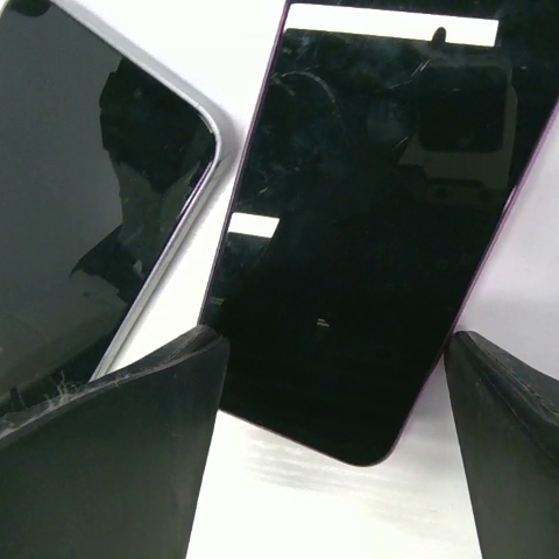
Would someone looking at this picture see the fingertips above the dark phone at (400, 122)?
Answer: no
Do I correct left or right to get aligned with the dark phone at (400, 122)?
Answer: right
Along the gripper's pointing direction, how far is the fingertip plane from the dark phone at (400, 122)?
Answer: 1.1 in
